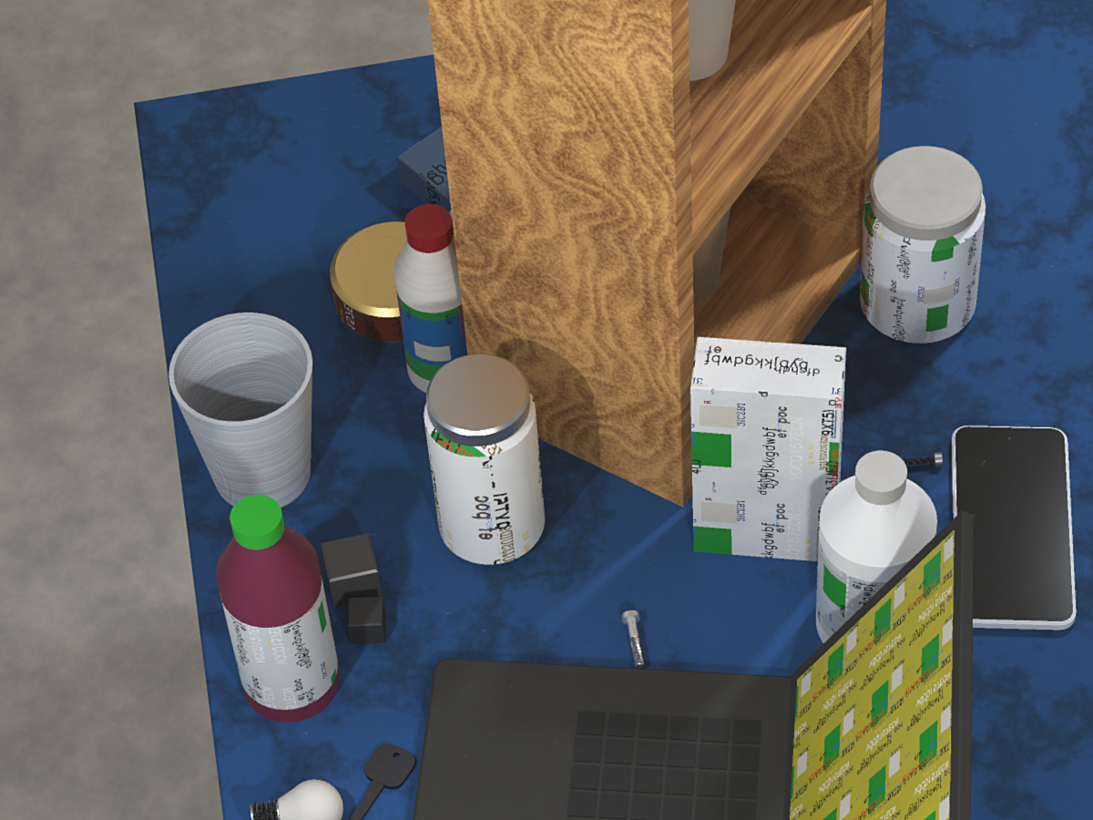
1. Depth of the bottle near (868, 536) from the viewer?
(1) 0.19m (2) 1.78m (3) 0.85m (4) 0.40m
(2)
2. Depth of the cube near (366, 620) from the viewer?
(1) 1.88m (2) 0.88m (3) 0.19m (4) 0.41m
(1)
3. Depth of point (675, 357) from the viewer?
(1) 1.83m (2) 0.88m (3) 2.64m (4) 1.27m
(1)
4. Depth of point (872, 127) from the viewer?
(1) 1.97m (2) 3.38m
(1)
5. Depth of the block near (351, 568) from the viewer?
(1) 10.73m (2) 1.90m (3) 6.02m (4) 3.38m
(2)
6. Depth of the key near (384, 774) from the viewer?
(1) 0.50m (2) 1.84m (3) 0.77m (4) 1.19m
(2)
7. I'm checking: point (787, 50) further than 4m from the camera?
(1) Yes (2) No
(2)
